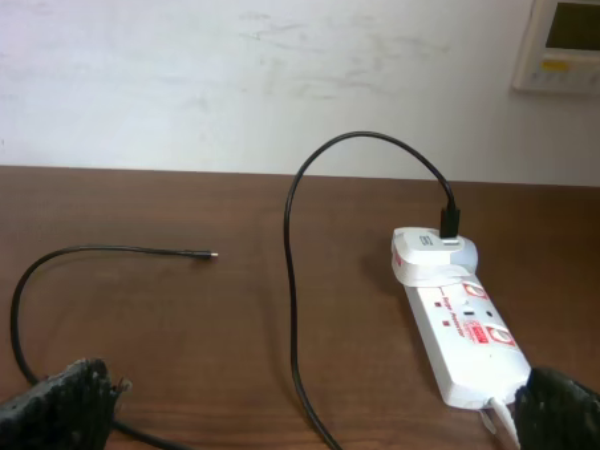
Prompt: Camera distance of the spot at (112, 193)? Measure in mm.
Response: Estimated at 559 mm.

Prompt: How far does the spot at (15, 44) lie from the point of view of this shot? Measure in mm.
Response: Approximately 537 mm.

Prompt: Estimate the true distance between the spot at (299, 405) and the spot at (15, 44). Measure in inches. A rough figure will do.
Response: Somewhere around 21 in.

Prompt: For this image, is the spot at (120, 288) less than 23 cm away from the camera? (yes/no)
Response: no

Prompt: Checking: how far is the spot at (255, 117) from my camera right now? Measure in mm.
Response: I'd say 590 mm.

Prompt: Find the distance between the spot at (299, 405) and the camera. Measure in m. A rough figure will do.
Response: About 0.29 m from the camera.

